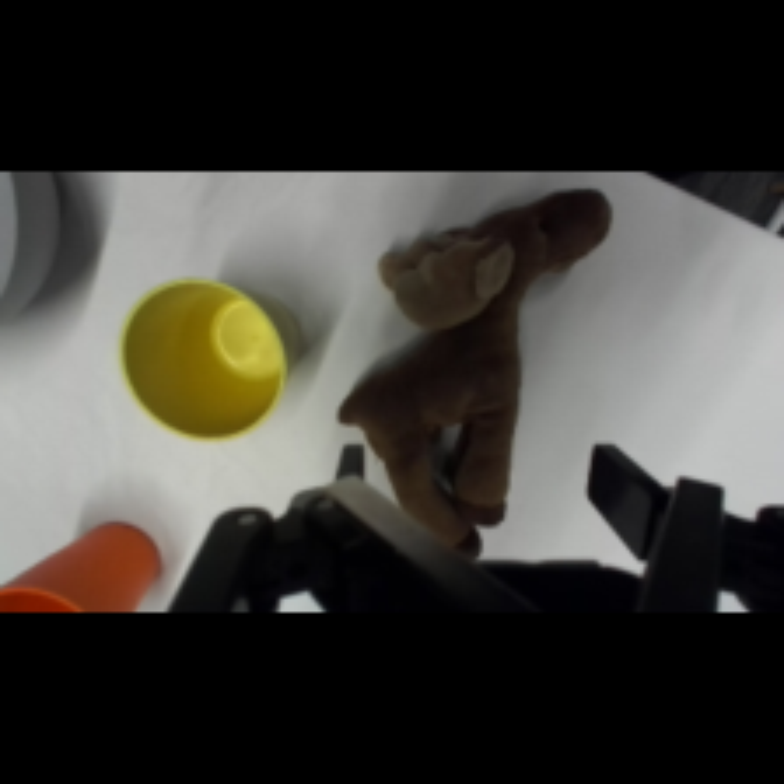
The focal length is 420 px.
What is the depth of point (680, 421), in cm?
28.5
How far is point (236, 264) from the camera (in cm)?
25.9
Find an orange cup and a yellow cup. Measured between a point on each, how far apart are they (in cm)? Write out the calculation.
Orange cup: at (113, 568), depth: about 27.0 cm
Yellow cup: at (201, 358), depth: about 25.3 cm
Gap in the image plane: about 14.7 cm
Depth gap = 27.0 - 25.3 = 1.7 cm
Distance = sqrt(gap in the image plane^2 + depth gap^2) = sqrt(14.7^2 + 1.7^2) = 14.8 cm
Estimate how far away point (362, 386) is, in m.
0.250
